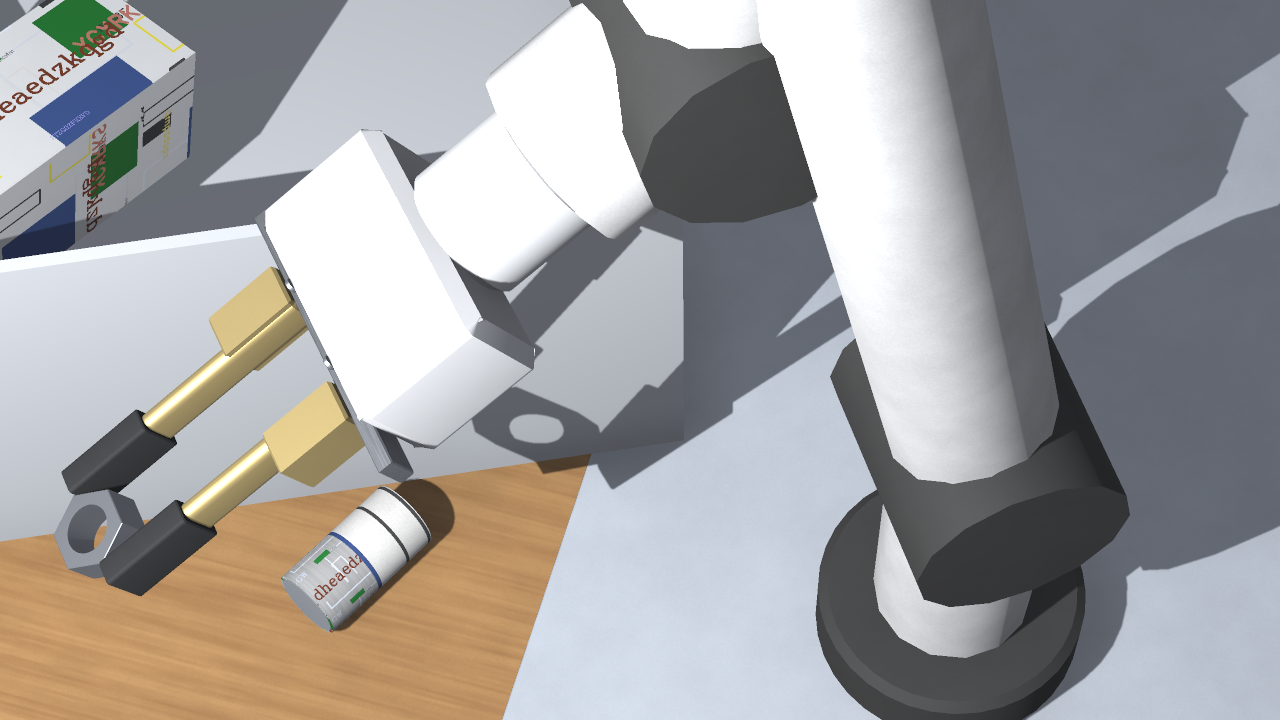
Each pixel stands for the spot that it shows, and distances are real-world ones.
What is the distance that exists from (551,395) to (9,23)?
0.374 meters

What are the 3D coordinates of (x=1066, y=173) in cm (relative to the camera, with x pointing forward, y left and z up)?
(139.5, -20.5, 9.0)

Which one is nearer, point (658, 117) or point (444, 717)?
point (658, 117)

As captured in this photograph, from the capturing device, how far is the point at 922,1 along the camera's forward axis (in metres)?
0.803

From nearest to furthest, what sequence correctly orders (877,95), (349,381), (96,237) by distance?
(877,95), (349,381), (96,237)

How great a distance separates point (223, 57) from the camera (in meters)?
1.433

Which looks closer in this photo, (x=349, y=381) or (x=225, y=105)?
(x=349, y=381)

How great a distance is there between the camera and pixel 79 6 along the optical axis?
1.275 meters

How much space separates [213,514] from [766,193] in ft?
0.690

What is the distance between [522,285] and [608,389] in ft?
0.338

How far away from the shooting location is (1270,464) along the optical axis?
4.315 feet

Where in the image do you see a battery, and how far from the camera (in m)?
[356, 558], 1.263 m

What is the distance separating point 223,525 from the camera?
4.291 feet

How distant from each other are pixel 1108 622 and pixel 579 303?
0.279 meters

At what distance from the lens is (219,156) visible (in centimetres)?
140.4

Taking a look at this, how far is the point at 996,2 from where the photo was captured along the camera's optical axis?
144.6 cm

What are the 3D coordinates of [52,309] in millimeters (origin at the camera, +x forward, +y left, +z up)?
(1146, 232, 20)

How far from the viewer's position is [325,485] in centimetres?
130.9
